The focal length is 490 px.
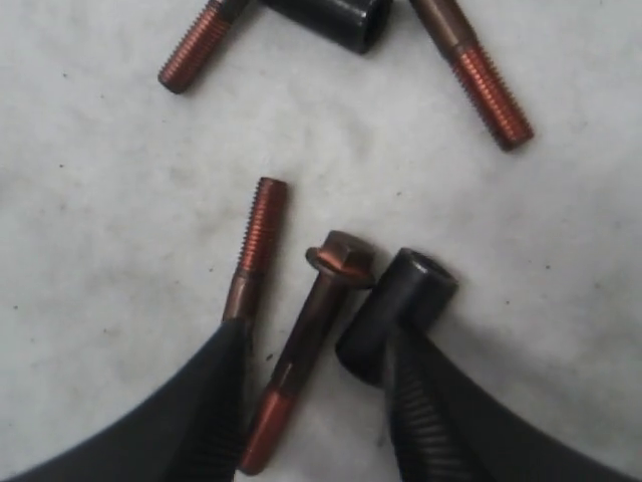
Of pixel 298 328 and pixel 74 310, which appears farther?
pixel 74 310

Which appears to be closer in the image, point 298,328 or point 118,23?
point 298,328

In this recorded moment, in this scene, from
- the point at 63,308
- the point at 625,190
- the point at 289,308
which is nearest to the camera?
the point at 625,190

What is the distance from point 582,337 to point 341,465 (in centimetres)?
7.5

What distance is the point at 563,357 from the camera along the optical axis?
0.13 meters

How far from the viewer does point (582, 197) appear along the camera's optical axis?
12.8cm

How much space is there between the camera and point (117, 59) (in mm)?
163

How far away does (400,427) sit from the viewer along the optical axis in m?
0.10

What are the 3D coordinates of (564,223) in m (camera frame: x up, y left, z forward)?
(-0.001, -0.063, 0.129)

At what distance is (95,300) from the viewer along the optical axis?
0.17 metres

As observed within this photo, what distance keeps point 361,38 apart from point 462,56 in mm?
27

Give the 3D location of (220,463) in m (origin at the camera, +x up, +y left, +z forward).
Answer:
(-0.042, 0.017, 0.086)

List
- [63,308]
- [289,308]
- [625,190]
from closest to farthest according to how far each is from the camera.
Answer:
[625,190] < [289,308] < [63,308]

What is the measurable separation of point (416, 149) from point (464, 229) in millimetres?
26

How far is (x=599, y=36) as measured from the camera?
12.7 cm

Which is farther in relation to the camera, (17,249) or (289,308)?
(17,249)

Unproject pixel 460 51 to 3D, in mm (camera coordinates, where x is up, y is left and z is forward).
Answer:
(43, -36, 127)

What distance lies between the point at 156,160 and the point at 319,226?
2.29 inches

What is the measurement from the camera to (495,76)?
0.13m

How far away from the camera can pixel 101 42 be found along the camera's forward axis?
165 mm

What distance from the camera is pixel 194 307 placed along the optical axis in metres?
0.16

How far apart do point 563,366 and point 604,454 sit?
0.02 meters

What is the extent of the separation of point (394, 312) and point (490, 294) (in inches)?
1.08
